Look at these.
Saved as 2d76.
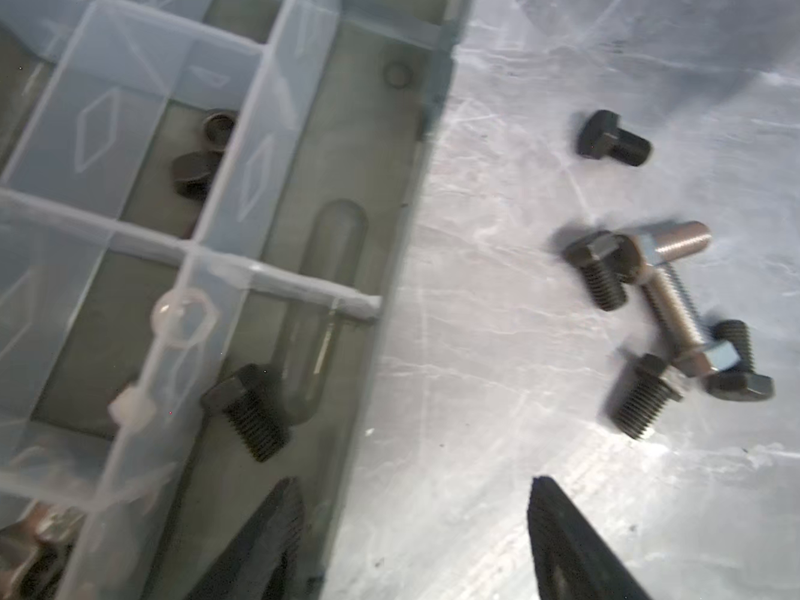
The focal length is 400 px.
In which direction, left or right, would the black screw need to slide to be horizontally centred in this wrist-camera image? Right.
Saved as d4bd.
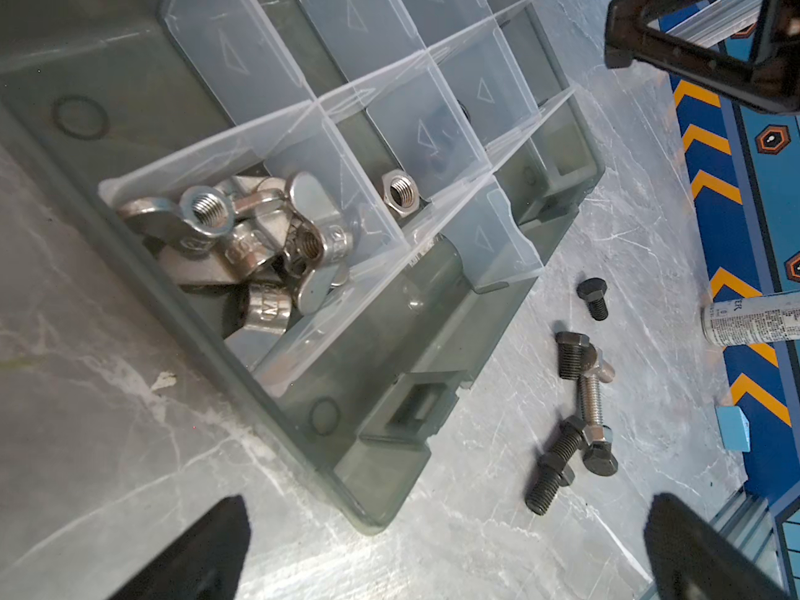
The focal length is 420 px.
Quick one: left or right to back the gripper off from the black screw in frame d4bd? Left.
